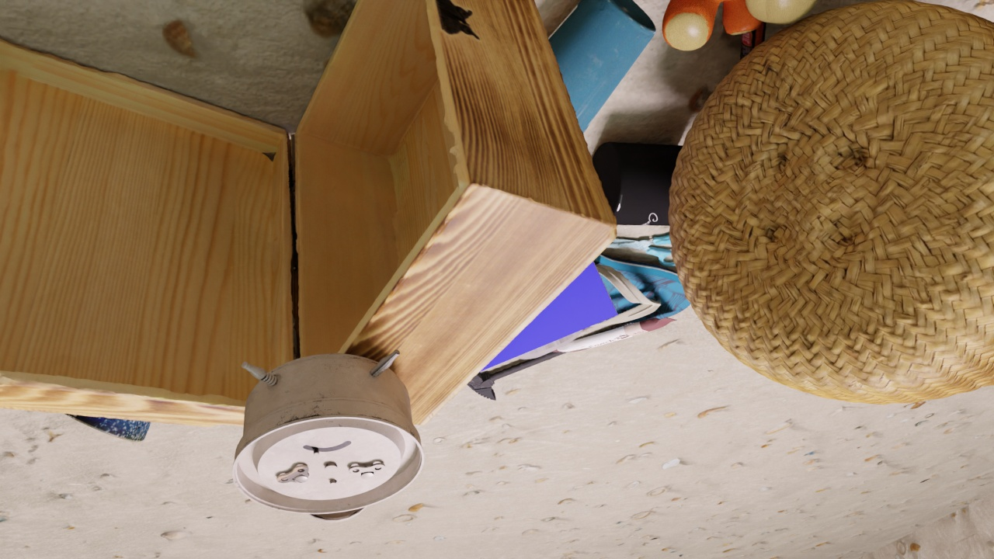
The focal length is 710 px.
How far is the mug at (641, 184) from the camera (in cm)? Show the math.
Endpoints: (592, 158), (676, 158)
True size ~ 8.4 cm
Apparent size = 676 - 592 = 84 px
Distance from the camera = focal length * true size / apparent size = 710 * 8.4 / 84 = 71.0 cm
